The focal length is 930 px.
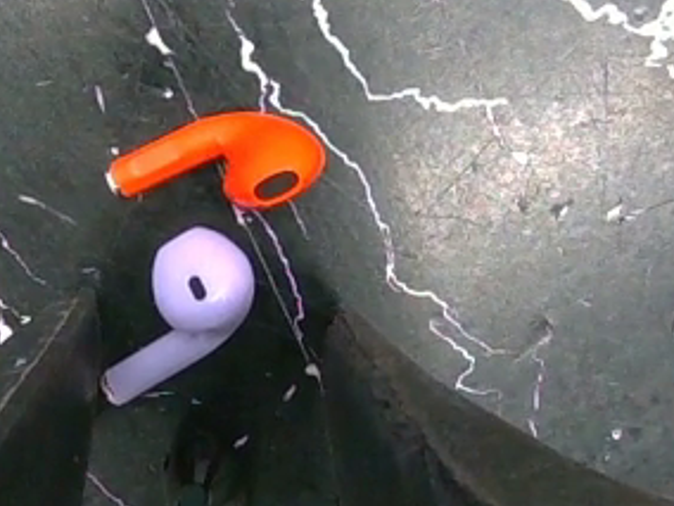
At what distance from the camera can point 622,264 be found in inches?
6.16

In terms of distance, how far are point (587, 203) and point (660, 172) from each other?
0.48 inches

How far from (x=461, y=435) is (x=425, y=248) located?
6.2 centimetres

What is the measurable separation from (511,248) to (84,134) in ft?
0.23

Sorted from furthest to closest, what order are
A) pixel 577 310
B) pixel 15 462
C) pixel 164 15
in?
pixel 577 310, pixel 164 15, pixel 15 462

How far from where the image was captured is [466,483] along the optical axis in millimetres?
79

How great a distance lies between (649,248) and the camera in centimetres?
15.6

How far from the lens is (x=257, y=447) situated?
159 mm

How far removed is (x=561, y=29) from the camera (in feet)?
0.47

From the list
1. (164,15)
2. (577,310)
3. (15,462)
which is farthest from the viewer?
(577,310)

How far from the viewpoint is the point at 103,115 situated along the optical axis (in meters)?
0.14

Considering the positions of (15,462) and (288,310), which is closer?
(15,462)

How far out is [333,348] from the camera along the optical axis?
13.2 cm

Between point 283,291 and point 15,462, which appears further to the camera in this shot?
point 283,291

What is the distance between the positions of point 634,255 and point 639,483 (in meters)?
0.04

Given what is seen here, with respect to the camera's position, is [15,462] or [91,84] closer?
[15,462]

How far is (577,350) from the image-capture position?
0.16 metres

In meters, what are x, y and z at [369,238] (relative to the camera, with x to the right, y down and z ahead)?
(0.005, -0.002, 0.151)

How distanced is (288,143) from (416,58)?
26 mm

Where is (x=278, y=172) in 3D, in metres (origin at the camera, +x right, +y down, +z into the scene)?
(-0.008, -0.011, 0.131)

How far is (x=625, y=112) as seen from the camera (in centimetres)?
14.9

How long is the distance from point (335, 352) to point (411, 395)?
31 mm

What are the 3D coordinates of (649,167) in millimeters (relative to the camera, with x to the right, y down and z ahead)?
(48, -14, 152)
